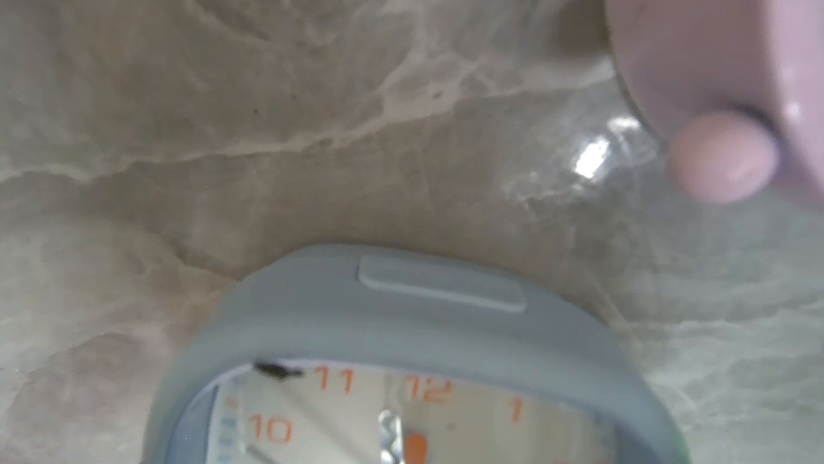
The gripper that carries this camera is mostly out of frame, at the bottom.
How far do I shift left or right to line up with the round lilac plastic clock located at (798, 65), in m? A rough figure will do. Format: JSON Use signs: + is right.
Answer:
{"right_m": 0.04}
